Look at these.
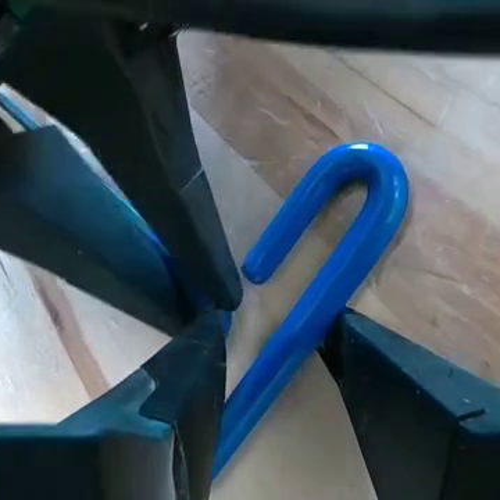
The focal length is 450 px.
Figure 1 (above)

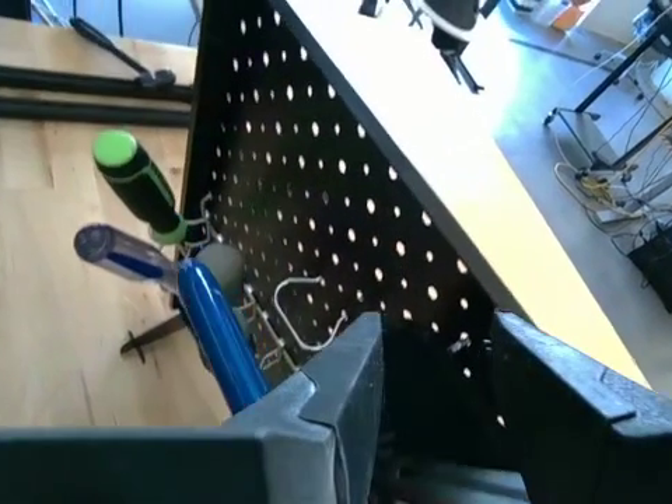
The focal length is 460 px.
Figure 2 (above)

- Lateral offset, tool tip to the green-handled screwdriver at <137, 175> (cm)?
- left 15.6 centimetres
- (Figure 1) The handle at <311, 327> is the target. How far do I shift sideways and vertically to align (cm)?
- right 0.6 centimetres and up 0.0 centimetres
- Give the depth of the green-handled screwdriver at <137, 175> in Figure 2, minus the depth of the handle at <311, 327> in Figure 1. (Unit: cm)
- 14.3 centimetres
